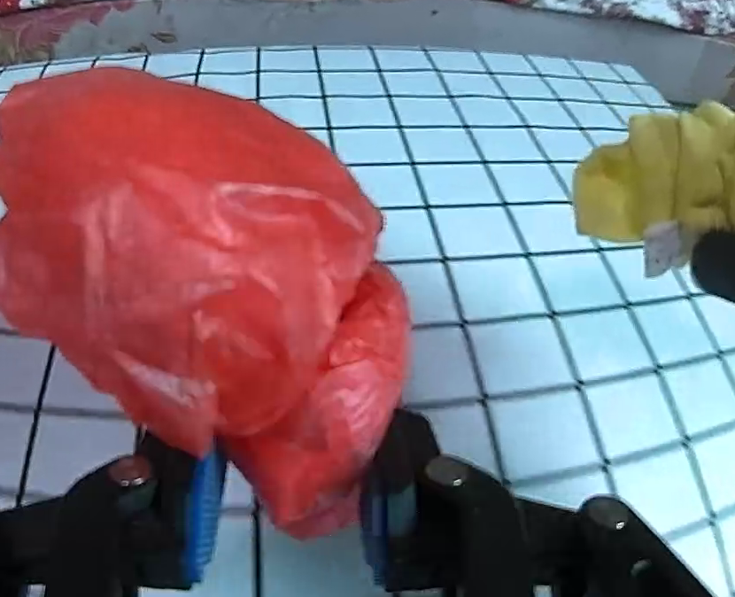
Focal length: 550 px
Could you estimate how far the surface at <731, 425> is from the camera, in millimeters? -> 210
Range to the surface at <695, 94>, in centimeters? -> 56
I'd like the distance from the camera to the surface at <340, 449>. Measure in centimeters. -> 8
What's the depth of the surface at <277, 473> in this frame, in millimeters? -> 85
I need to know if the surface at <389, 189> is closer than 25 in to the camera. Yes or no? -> Yes.
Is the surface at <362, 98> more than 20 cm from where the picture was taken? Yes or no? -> Yes.
